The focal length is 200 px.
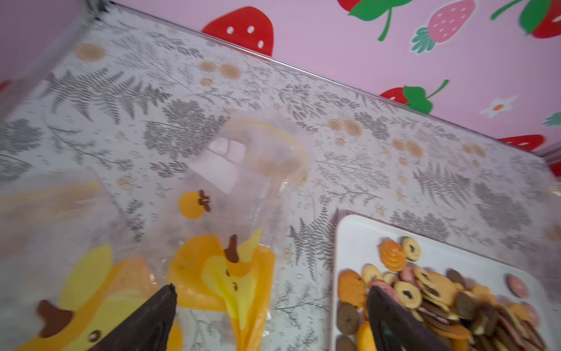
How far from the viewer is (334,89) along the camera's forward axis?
425mm

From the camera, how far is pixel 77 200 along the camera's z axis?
221 mm

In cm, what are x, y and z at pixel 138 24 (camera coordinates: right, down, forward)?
(-24.8, -27.2, 36.0)

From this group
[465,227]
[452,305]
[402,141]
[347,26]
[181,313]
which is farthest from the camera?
[402,141]

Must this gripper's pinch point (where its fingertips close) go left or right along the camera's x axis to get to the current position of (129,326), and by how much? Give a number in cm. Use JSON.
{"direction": "left", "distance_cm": 5.0}

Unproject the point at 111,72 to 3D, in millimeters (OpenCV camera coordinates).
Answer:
(-253, -161, 307)

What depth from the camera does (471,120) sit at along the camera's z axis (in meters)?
0.497

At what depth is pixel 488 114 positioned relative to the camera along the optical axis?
485 millimetres

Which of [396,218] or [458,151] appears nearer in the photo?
[396,218]

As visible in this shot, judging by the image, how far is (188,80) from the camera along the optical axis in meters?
0.337

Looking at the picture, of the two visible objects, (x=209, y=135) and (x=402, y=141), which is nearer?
(x=209, y=135)

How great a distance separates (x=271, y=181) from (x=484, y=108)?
0.572m

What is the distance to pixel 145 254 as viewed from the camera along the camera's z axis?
0.213m

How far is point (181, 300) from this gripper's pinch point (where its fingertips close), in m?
0.123

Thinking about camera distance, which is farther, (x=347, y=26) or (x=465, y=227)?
(x=347, y=26)

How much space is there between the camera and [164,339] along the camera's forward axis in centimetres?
8.4

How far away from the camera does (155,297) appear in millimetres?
84

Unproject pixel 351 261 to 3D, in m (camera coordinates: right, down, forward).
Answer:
(0.103, 0.099, 0.260)

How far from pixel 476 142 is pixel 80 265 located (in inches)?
29.29

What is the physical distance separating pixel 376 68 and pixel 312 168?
286mm

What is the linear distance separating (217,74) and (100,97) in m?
0.180

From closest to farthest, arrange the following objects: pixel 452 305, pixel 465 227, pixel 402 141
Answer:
1. pixel 452 305
2. pixel 465 227
3. pixel 402 141

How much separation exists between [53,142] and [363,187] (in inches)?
16.99

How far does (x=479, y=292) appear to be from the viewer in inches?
10.94

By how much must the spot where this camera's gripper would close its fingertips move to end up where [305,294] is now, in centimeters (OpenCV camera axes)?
(3.8, 7.4, 13.7)

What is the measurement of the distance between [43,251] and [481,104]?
0.811 meters

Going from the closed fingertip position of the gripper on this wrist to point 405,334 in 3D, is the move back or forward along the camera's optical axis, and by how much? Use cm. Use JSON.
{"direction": "back", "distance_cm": 2.8}
